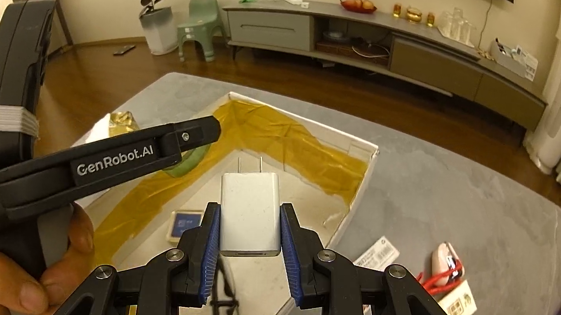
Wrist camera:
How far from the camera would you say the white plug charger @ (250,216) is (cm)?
11.3 centimeters

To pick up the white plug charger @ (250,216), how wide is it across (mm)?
29 millimeters

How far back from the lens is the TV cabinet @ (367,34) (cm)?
134.7 centimeters

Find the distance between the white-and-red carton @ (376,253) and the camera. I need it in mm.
248 millimeters

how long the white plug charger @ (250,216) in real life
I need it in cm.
4.3 centimeters

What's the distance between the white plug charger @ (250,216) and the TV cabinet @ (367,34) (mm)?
1682 millimeters

